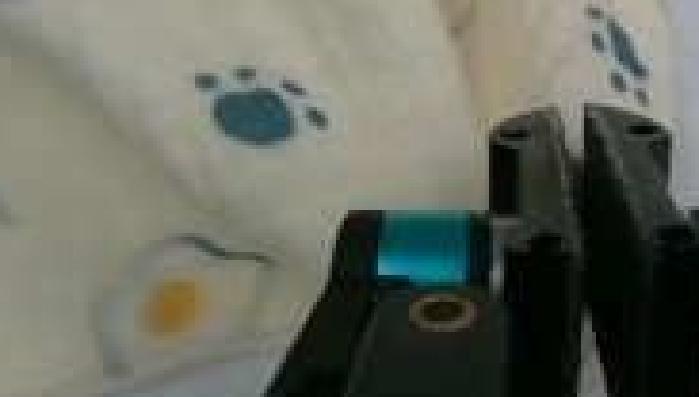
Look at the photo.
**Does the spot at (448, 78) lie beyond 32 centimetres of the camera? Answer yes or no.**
No

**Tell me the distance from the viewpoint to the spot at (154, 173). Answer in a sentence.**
The camera sees the spot at (154, 173) at a depth of 15.2 centimetres.

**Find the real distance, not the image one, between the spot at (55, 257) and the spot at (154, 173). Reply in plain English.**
Straight-line distance, the spot at (55, 257) to the spot at (154, 173): 2.3 centimetres.

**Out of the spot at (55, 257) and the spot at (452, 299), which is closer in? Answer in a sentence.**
Depth-wise, of the spot at (55, 257) and the spot at (452, 299), the nearer is the spot at (452, 299).

